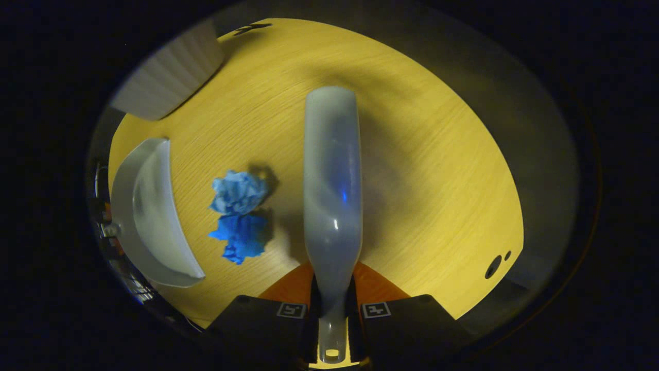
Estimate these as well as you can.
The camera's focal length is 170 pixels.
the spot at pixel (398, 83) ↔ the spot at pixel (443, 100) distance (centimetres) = 7
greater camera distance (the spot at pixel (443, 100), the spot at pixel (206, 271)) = spot at pixel (443, 100)
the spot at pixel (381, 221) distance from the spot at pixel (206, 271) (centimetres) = 22
